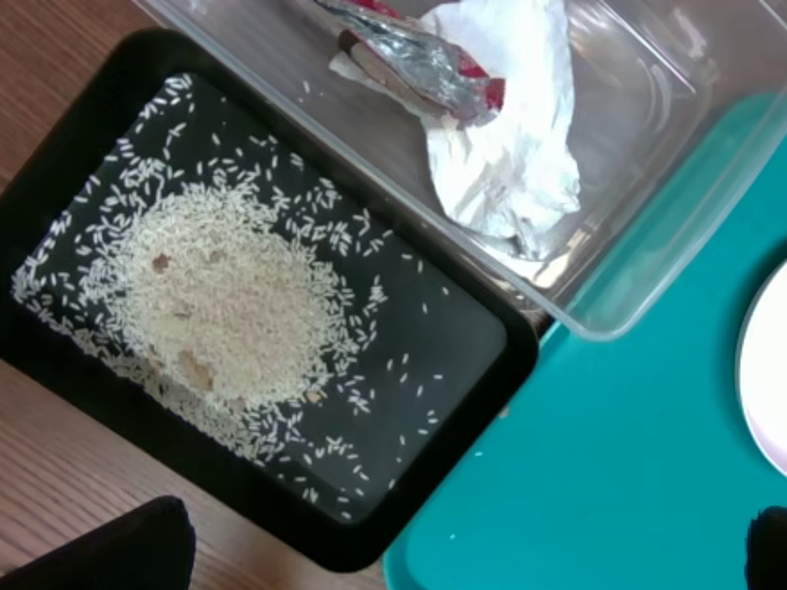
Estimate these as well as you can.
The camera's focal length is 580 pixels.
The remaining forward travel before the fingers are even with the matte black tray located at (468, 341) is 25.3 cm.
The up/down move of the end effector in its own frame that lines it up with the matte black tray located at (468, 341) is 9.8 cm down.
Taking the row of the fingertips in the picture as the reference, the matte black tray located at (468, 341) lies above it.
